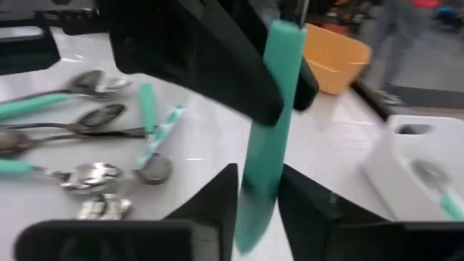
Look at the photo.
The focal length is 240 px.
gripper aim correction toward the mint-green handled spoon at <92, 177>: Left 14.2cm / down 6.1cm
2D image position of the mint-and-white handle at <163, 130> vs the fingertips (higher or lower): Higher
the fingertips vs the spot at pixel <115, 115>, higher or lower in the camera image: Lower
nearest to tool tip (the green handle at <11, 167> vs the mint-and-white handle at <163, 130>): The mint-and-white handle
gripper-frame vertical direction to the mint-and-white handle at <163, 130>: Down
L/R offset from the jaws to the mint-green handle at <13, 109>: Left 26.4cm
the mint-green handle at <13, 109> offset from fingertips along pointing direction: 16.5cm
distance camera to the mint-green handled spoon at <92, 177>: 21.9cm
